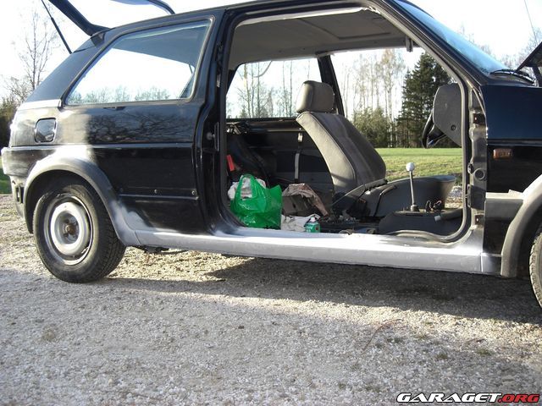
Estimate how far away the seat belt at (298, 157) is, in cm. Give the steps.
Edge pixels: (300, 131), (295, 183)
Real size ≈ 34.7 cm
Apparent size = √((300 - 295)² + (183 - 131)²) = 52 px
Focal length ≈ 590 px
Depth = focal length × real size / apparent size = 590 × 34.7 / 52 = 393.7 cm
